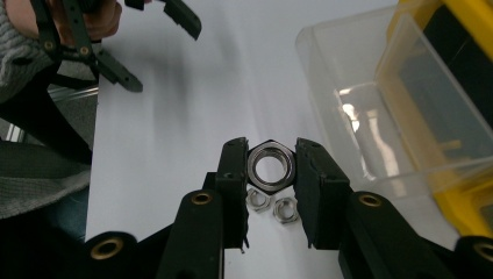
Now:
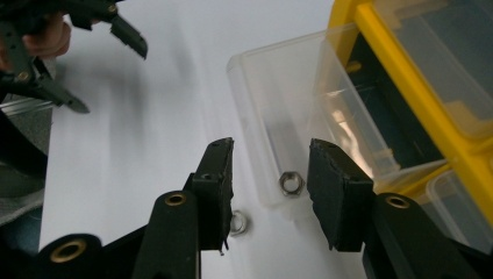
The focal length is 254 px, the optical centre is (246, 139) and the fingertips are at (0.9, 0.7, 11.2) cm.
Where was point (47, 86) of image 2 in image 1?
[105, 62]
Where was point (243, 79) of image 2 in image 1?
[313, 56]
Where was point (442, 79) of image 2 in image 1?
out of view
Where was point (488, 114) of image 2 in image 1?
out of view
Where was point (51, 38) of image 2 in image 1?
[105, 17]
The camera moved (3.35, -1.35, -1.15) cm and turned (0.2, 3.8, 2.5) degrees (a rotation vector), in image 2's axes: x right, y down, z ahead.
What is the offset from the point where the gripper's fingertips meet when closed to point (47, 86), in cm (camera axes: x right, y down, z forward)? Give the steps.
In image 1: (105, 62)
Lens distortion: small
Without the rotation = (105, 62) rotated by (-0.2, -3.8, -2.5) degrees = (79, 67)
Shift in x = 79 - 47 = 32 px
Pixels from centre = 79 - 246 = -167 px
Depth = (focal length * move right - pixels from centre * move ahead) / shift = (254 * 3.35 - (-167) * (-1.15)) / 32 = (850.9 - 192.05) / 32 = 658.85 / 32 = 20.6 cm
Right of the camera: about -16.3 cm
Down from the camera: about -4.3 cm
From the fingertips = (right, down, depth) - fingertips = (-16.3, -4.3, 20.6) - (0.9, 0.7, 11.2) = (-17.2, -5.0, 9.4) cm
Would closing now pinch that exact spot? no
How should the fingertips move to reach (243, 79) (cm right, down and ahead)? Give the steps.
In image 1: (313, 56)
Lens distortion: small
Without the rotation = (313, 56) rotated by (-0.2, -3.8, -2.5) degrees = (292, 56)
Shift in x = 292 - 243 = 49 px
Pixels from centre = 292 - 246 = 46 px
Depth = (focal length * move right - pixels from centre * move ahead) / shift = (254 * 3.35 - 46 * (-1.15)) / 49 = (850.9 - (-52.9)) / 49 = 903.8 / 49 = 18.4 cm
Right of the camera = (x - centre x) * depth / focal length = (243 - 246) * 18.4 / 254 = -0.2 cm
Down from the camera = (y - centre y) * depth / focal length = (79 - 139) * 18.4 / 254 = -4.3 cm
From the fingertips = (right, down, depth) - fingertips = (-0.2, -4.3, 18.4) - (0.9, 0.7, 11.2) = (-1.1, -5.0, 7.2) cm
Would closing now pinch that exact spot? no
